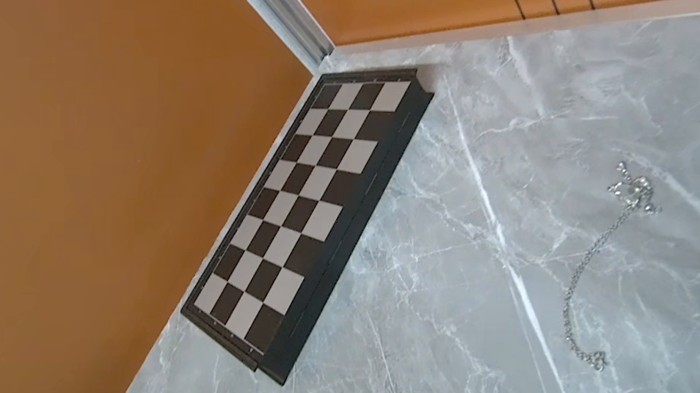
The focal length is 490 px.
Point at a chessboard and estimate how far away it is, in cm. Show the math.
Location: (259, 296)
Endpoints: (230, 351), (375, 71)
Apparent span = √((375 - 230)² + (351 - 71)²) = 315 px
Real span ≈ 31.1 cm
Distance = focal length · real span / apparent span = 490 · 31.1 / 315 = 48.4 cm
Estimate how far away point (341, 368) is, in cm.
41.7
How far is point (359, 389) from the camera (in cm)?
39.5
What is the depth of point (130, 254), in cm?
63.3
